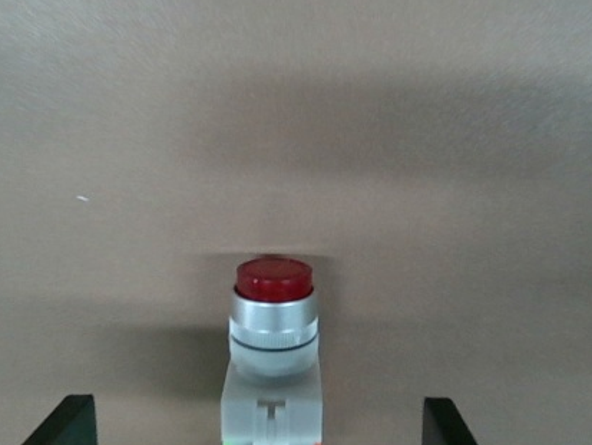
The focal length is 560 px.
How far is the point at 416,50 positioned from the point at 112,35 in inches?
3.67

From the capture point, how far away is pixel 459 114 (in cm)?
17.9

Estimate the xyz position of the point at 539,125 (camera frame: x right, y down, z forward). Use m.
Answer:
(0.080, -0.032, 0.181)

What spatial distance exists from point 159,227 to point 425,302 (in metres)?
0.095

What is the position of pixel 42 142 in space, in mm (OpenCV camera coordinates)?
(-80, -25, 174)

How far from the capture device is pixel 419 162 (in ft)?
0.598

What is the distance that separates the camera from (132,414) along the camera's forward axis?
0.665 ft

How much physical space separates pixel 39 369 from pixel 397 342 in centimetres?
12.8

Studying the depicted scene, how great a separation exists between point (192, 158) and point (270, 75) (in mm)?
36

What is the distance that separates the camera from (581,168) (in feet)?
0.609

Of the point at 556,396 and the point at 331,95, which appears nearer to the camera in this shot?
the point at 331,95

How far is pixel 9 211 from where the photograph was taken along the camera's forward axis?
0.180 meters

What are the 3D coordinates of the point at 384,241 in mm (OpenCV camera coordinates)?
(30, 7, 189)

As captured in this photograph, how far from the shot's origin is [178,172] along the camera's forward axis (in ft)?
0.588

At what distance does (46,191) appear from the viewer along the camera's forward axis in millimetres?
179

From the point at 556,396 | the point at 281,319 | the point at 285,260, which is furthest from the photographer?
the point at 556,396

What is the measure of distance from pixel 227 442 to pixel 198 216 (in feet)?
0.234

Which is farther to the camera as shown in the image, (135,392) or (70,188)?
(135,392)

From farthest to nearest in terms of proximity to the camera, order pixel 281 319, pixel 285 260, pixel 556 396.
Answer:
1. pixel 556 396
2. pixel 285 260
3. pixel 281 319

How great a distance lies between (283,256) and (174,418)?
74mm

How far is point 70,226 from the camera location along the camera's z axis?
0.598 ft

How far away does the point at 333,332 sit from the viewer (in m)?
0.198
